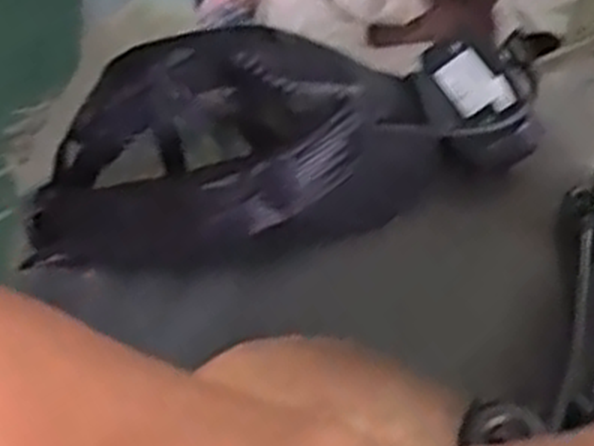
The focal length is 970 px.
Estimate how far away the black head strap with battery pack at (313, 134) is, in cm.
55.3
